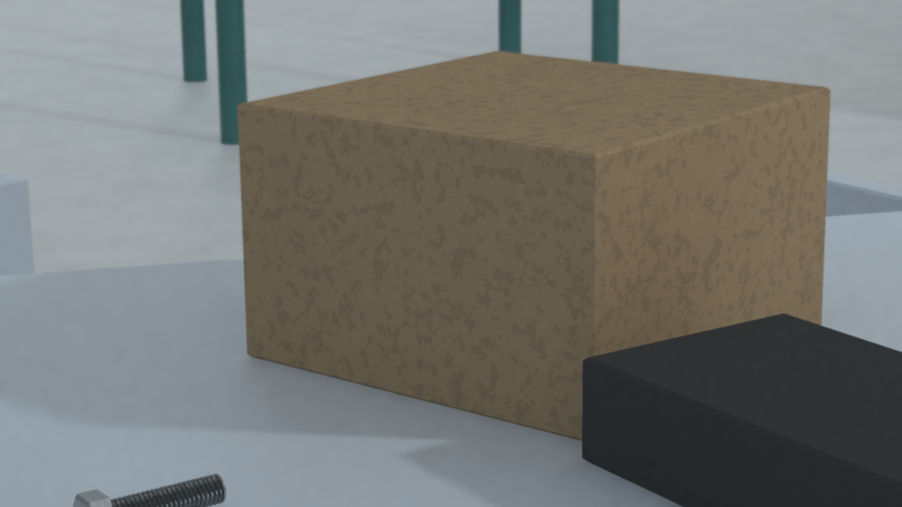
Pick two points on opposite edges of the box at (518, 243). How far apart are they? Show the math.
Real size ≈ 14.2 cm
Endpoints: (241, 213), (822, 276)
Apparent size = √((822 - 241)² + (276 - 213)²) = 584 px
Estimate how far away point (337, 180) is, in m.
0.439
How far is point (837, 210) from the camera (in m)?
0.651
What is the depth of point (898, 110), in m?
2.041
